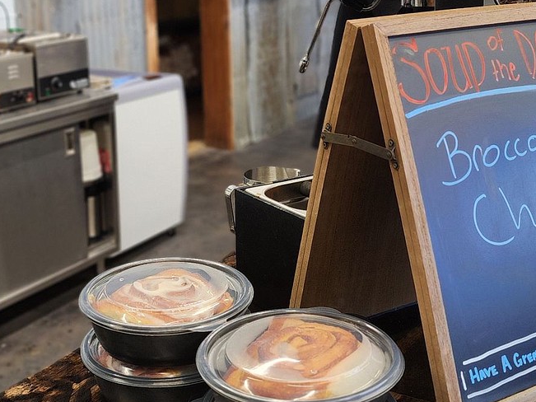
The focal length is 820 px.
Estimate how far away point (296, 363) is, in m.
0.854
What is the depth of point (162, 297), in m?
1.005
